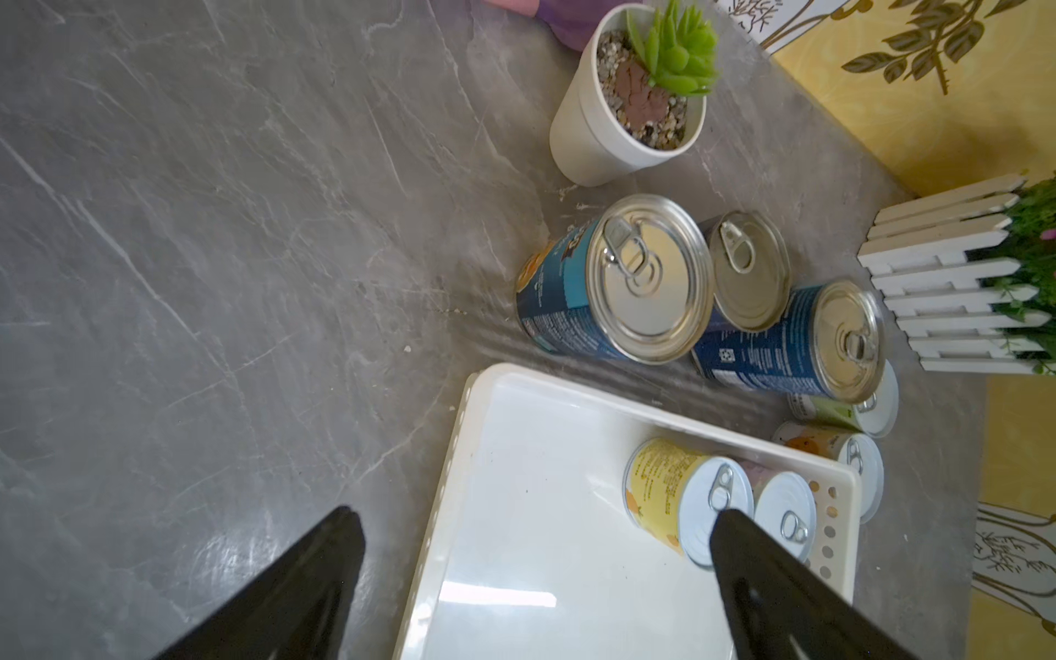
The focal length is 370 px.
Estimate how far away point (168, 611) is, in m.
0.199
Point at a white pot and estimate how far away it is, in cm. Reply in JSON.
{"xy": [595, 149], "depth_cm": 25.4}
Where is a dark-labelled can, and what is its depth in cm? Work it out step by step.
Location: (819, 351)
Endpoints: (783, 392), (797, 288)
Size in the image = √((797 − 783)² + (392 − 288)²) = 105 px
Actual size ≈ 7.3 cm
Distance = focal length × actual size / size in the image = 370 × 7.3 / 105 = 25.7 cm
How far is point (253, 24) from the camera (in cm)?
22.9
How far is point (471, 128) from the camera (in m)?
0.280
